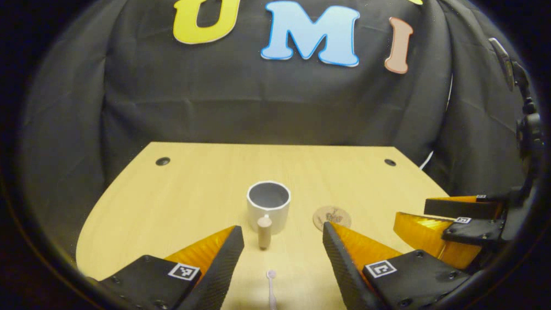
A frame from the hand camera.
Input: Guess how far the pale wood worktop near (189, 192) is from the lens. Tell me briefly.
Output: Close to 33.6 centimetres.
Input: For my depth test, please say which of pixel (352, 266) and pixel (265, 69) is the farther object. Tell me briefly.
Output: That would be pixel (265, 69).
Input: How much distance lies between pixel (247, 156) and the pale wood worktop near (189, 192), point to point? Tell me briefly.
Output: Straight line: 22.2 centimetres.
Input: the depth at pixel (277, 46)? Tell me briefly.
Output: 52.6 centimetres from the camera.
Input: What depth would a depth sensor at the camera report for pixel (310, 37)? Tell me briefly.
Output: Close to 50.7 centimetres.
